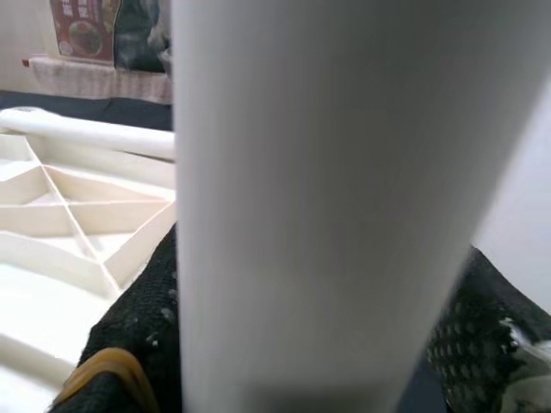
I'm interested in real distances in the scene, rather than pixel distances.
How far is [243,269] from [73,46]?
1.14 m

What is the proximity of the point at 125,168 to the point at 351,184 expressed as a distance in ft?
1.30

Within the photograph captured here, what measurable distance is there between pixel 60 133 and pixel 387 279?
460 millimetres

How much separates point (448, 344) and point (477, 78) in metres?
0.05

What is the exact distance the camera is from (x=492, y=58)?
46mm

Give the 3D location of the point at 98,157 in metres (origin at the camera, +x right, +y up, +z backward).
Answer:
(-0.209, 0.054, -0.411)

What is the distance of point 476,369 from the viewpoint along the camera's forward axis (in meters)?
0.06

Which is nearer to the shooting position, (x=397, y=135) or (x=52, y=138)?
(x=397, y=135)

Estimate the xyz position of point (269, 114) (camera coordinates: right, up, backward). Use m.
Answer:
(-0.001, 0.012, -0.047)

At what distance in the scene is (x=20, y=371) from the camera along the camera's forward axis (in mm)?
193

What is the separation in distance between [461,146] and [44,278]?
0.961 ft

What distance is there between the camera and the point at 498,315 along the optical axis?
0.06 metres

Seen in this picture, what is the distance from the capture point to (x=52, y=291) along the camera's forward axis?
0.810ft

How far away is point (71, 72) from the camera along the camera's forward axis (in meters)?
0.96

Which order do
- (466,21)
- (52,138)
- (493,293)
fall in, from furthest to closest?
(52,138) → (493,293) → (466,21)

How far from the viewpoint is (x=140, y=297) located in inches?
2.60

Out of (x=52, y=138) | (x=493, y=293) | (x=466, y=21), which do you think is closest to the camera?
(x=466, y=21)

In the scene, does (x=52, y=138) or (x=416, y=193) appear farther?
(x=52, y=138)

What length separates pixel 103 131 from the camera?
0.40 m

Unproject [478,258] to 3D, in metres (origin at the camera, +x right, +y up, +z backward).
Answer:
(0.043, -0.012, -0.075)

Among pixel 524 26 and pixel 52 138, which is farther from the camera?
pixel 52 138

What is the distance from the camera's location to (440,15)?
4.2 cm

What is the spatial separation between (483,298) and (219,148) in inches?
2.21
